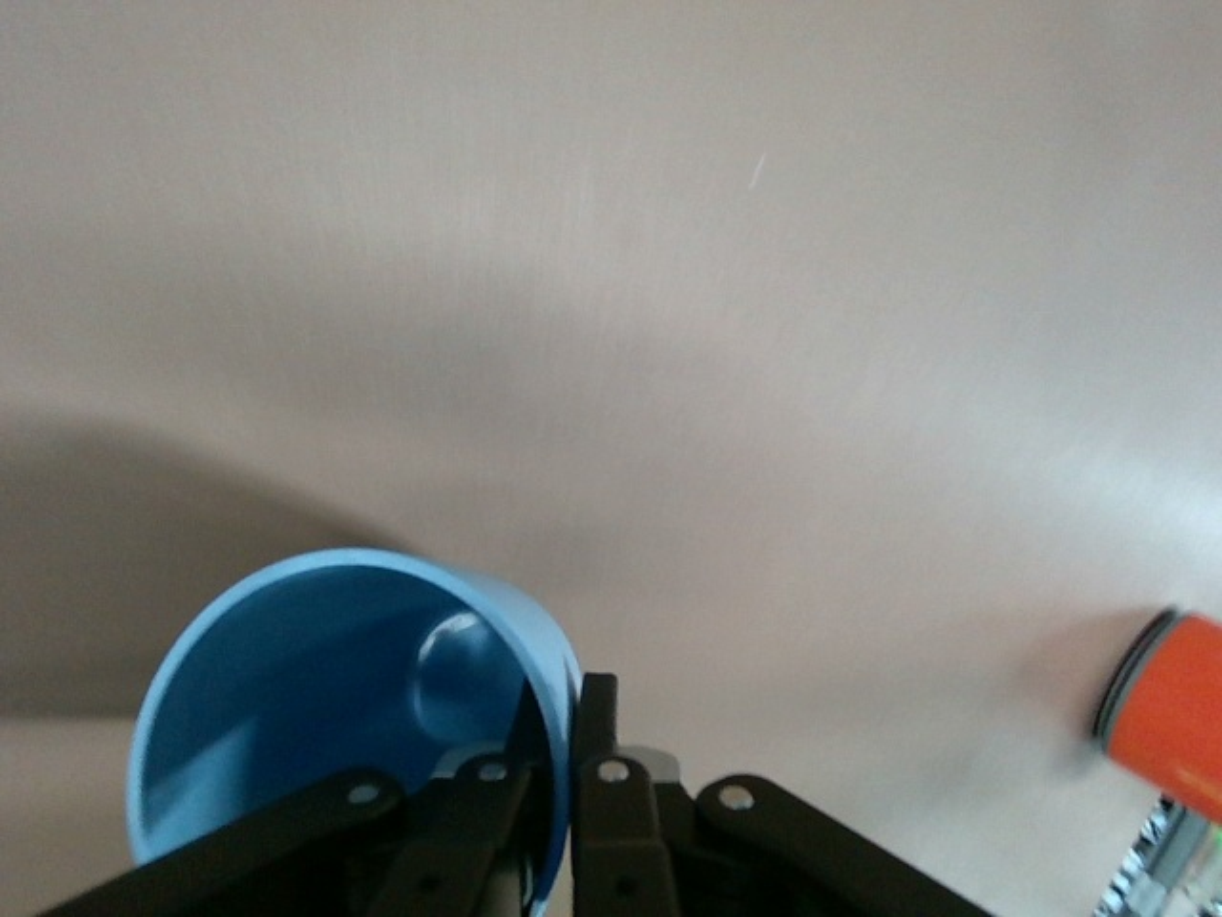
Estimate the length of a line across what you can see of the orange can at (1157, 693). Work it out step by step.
True size ≈ 13.7 cm
Edge pixels: (1157, 616), (1157, 786)
Apparent size = 786 - 616 = 170 px
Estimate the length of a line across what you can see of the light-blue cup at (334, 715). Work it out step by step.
True size ≈ 7.6 cm
Edge pixels: (148, 692), (567, 744)
Apparent size = √((567 - 148)² + (744 - 692)²) = 422 px
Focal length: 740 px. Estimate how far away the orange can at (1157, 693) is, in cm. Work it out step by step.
Depth = focal length × true size / apparent size = 740 × 13.7 / 170 = 59.6 cm
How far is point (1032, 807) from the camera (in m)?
0.675
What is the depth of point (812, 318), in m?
0.293
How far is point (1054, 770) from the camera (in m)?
0.683
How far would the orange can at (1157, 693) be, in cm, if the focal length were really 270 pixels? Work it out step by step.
Depth = focal length × true size / apparent size = 270 × 13.7 / 170 = 21.8 cm
